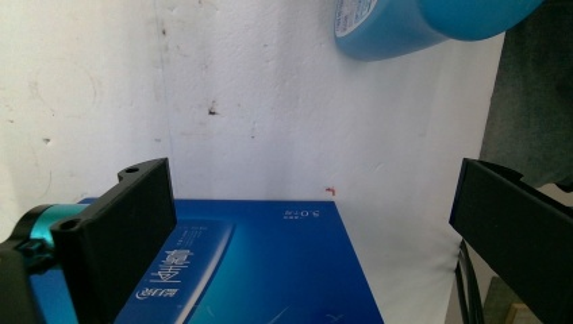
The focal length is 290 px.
the bottle at (406, 23) or the spot at (483, 78) nearer to camera
Format: JSON
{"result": "bottle at (406, 23)"}
The spot at (415, 100) is further than the spot at (77, 253) by how much? I need it in m. Format: JSON
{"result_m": 0.207}
Is the spot at (35, 150) at less than 0.6 m from the camera? Format: JSON
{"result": true}
